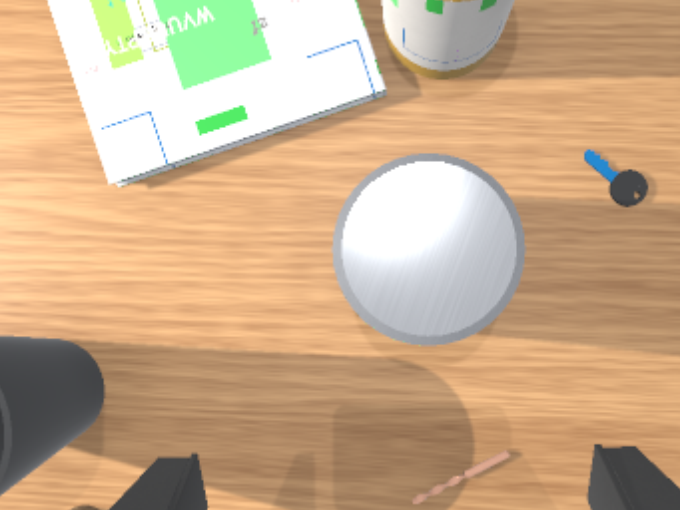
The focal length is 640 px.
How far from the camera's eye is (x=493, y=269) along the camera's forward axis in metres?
0.24

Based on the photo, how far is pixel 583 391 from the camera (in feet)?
1.10

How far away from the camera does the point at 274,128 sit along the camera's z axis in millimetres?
357

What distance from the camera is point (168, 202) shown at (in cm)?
36.4

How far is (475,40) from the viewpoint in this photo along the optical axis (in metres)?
0.30

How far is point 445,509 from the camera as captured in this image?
0.34 m

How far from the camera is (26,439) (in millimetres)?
269

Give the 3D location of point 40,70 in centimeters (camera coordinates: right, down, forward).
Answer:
(-16.6, -10.2, 37.4)

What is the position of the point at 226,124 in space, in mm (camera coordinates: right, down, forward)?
(-60, -69, 351)

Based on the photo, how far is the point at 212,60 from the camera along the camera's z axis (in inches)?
13.89
